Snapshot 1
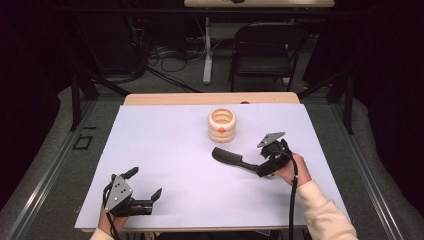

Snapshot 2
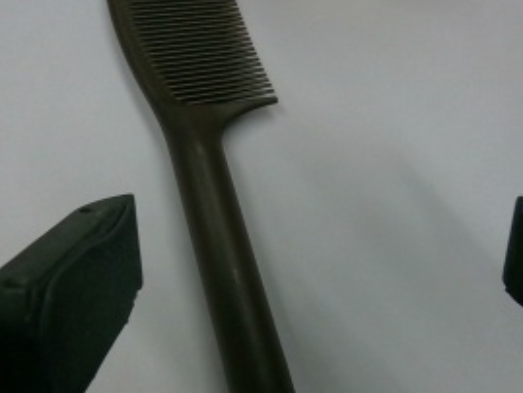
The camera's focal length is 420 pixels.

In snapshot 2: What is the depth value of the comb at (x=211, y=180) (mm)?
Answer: 144 mm
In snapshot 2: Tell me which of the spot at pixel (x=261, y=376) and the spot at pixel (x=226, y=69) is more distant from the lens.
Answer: the spot at pixel (x=226, y=69)
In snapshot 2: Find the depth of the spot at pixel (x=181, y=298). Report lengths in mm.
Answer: 146 mm
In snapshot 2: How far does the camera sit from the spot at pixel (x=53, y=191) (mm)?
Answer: 152 mm
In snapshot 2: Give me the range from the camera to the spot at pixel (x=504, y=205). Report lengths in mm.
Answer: 168 mm
